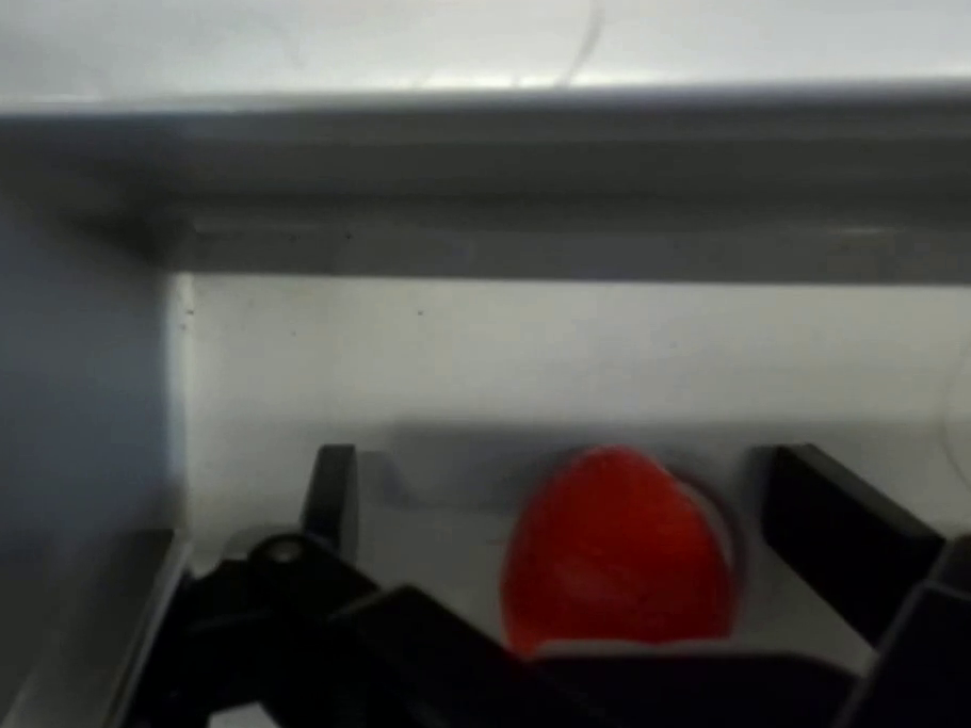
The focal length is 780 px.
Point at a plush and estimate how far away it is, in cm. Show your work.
Pixel: (619, 549)
Edges: (505, 556), (722, 537)
Size in the image = sqrt((722 - 505)^2 + (556 - 537)^2) = 218 px
Physical size ≈ 4.0 cm
Depth = focal length * physical size / size in the image = 780 * 4.0 / 218 = 14.3 cm
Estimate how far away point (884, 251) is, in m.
0.149
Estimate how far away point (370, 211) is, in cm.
16.3
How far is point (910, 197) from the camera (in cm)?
14.0
